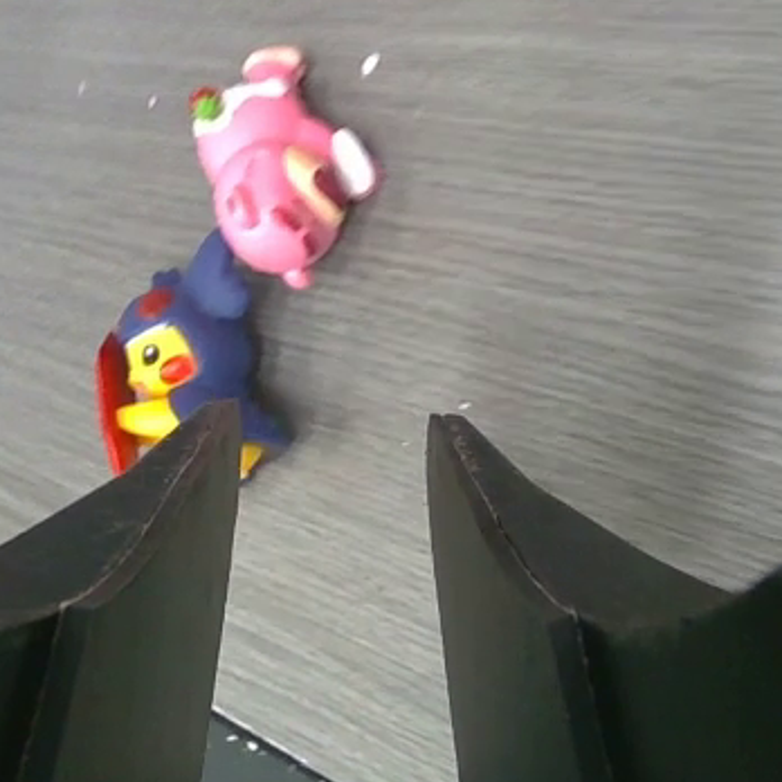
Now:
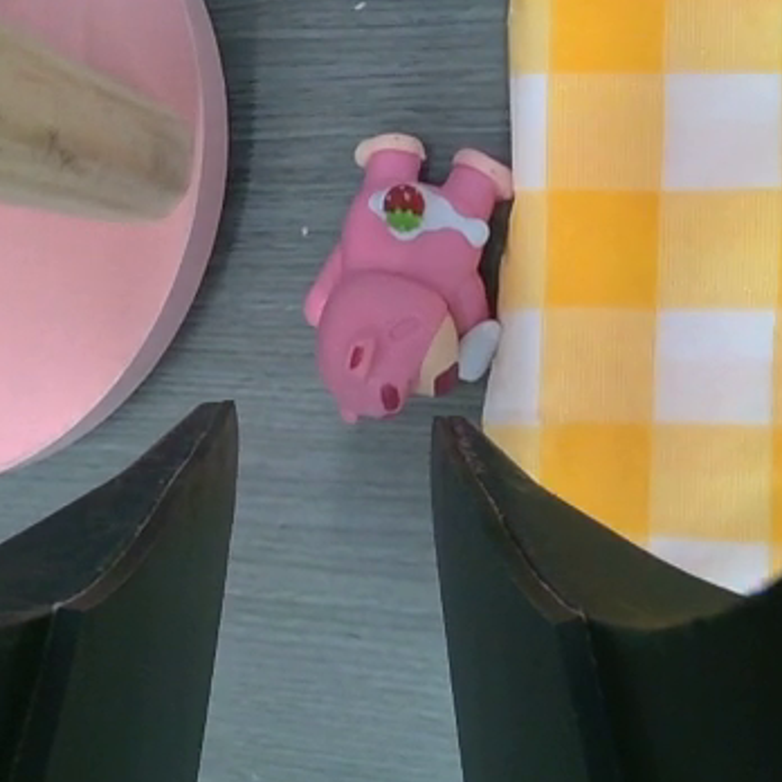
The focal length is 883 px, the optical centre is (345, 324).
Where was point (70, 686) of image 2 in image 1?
on the gripper
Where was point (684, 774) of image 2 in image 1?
on the gripper
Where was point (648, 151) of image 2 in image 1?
out of view
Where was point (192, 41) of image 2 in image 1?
out of view
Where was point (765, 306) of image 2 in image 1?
out of view
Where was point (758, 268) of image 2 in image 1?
out of view
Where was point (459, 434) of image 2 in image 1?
on the gripper
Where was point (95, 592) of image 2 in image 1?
on the gripper
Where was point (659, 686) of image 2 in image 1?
on the gripper
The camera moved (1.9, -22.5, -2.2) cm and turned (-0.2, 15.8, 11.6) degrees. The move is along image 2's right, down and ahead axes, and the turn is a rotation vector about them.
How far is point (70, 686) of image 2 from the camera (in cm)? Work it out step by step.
Same point in image 1: it moves with the camera, so can't triangulate
Estimated depth ≈ 6.0 cm
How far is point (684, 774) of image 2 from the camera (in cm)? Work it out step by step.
Same point in image 1: it moves with the camera, so can't triangulate
Estimated depth ≈ 4.8 cm
